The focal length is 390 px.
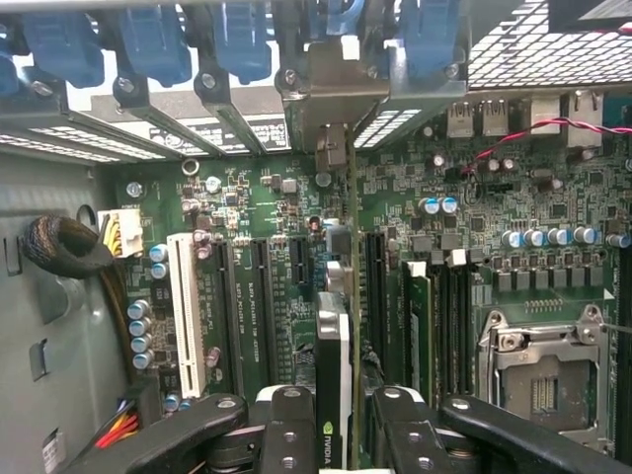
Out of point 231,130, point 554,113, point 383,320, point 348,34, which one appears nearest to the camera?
point 348,34

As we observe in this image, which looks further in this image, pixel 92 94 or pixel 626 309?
pixel 626 309

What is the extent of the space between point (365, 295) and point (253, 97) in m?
0.137

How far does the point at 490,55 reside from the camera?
12.9 centimetres

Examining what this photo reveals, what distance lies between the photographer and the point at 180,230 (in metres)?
0.208

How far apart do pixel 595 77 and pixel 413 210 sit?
0.097 m

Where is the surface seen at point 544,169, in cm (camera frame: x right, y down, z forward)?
(12.4, -3.9, 20.8)

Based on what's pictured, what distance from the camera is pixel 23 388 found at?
0.143m

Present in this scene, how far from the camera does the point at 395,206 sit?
0.689ft

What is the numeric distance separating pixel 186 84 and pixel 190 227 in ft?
0.402

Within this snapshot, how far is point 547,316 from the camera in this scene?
21.8 cm

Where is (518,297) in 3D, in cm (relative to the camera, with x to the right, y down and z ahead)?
(11.4, 3.2, 21.7)

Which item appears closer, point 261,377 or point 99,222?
point 99,222

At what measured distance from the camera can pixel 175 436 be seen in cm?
8.6

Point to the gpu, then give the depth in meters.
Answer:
(334, 365), 0.126 meters

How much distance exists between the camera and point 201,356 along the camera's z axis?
0.210 meters

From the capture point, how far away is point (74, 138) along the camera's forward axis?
0.130 meters

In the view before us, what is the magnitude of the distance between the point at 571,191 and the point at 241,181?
0.180 m
